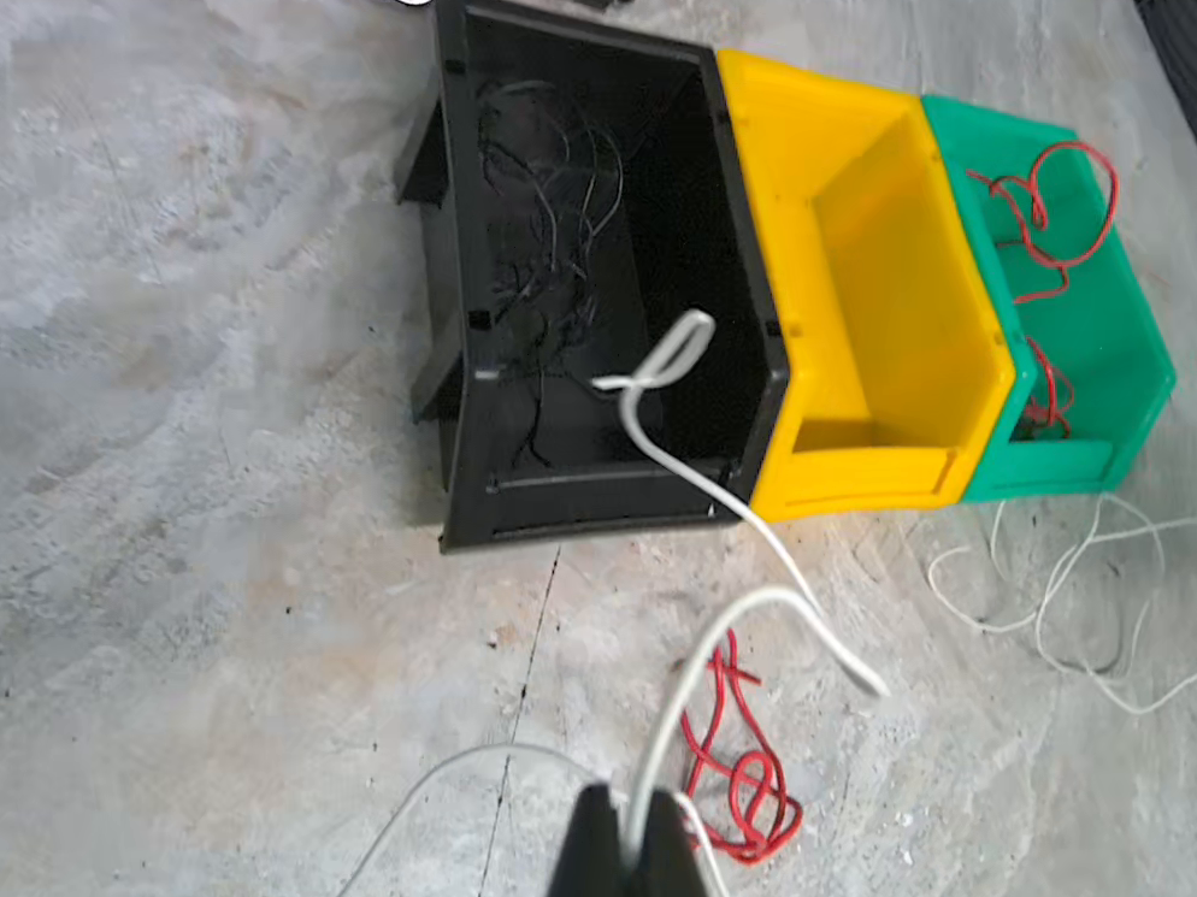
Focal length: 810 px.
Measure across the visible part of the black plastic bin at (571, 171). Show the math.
Physical span: about 18.0 cm
Edges: (563, 18), (616, 528)
Apparent span = sqrt((616 - 563)^2 + (528 - 18)^2) = 513 px
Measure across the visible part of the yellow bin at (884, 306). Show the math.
Physical span: about 18.2 cm
Edges: (857, 84), (889, 509)
Apparent span = sqrt((889 - 857)^2 + (509 - 84)^2) = 426 px
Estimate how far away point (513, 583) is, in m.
0.302
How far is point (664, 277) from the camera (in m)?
0.357
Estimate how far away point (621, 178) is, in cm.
39.2
